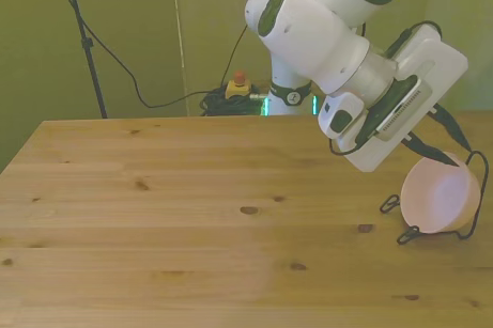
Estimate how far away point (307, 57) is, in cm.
51.9
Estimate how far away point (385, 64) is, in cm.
53.0
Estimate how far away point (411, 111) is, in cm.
56.3
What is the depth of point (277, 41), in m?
0.52
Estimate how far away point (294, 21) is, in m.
0.51
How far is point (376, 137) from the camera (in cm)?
57.8
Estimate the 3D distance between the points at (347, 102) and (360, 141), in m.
0.07
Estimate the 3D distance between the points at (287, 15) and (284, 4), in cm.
1.3
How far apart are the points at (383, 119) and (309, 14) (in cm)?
17.7
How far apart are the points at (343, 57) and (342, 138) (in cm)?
11.3
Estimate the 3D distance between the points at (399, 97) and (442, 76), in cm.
5.7
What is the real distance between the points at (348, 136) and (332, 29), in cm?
14.5
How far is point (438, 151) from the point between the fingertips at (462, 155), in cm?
4.2
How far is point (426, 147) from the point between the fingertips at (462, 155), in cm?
6.1
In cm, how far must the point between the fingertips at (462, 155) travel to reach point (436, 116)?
8.0
